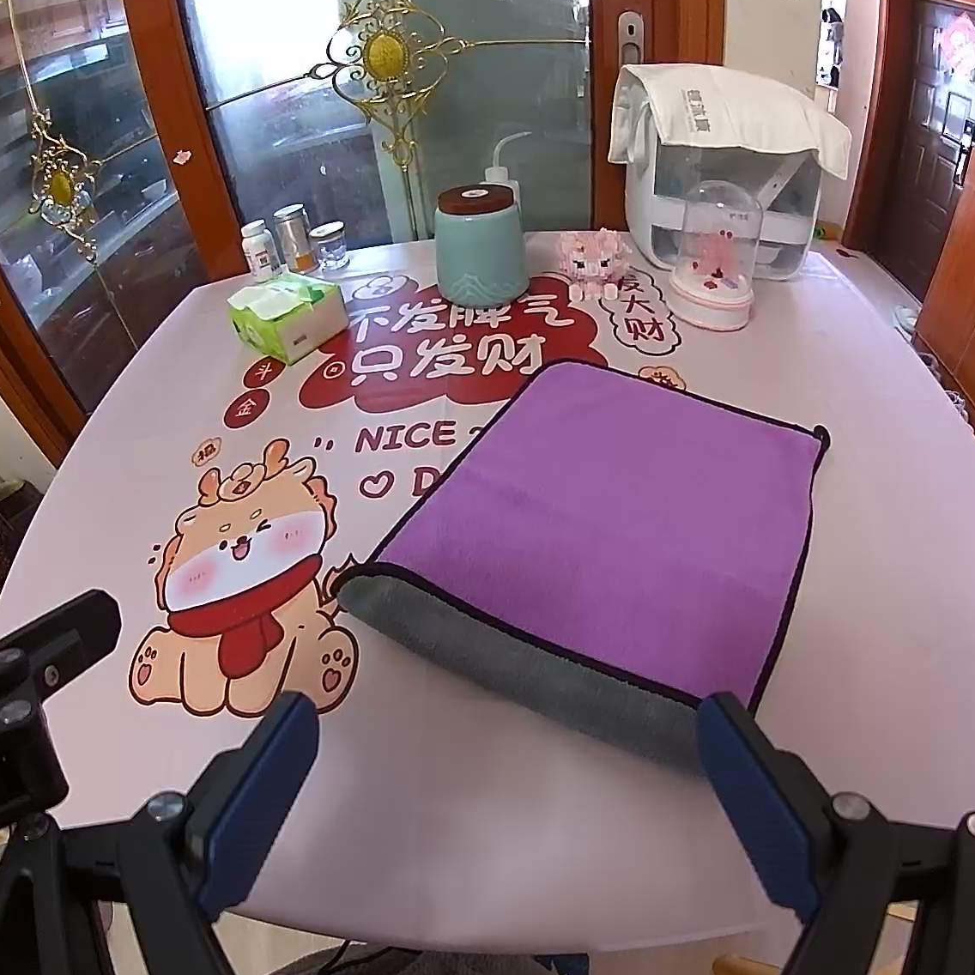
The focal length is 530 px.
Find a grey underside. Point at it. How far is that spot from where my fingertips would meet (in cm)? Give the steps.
Where the fingertips would meet: pixel (510, 695), depth ≈ 12.9 cm
Grey underside: pixel (523, 672), depth ≈ 32.0 cm
Forward = object depth - fingertip depth = 32.0 - 12.9 = 19.1 cm
Right of the fingertips ≈ 1.0 cm
Down from the fingertips ≈ 3.9 cm
Total distance = sqrt(forward^2 + right^2 + down^2) = sqrt(19.1^2 + 1.0^2 + 3.9^2) = 19.5 cm
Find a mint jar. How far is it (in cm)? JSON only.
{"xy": [481, 245], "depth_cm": 51.5}
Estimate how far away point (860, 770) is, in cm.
27.1
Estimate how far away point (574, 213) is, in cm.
74.0
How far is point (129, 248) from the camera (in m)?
1.193
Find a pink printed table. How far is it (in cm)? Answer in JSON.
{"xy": [891, 560], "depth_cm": 35.6}
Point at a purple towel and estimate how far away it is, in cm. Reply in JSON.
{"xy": [607, 526], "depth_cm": 39.0}
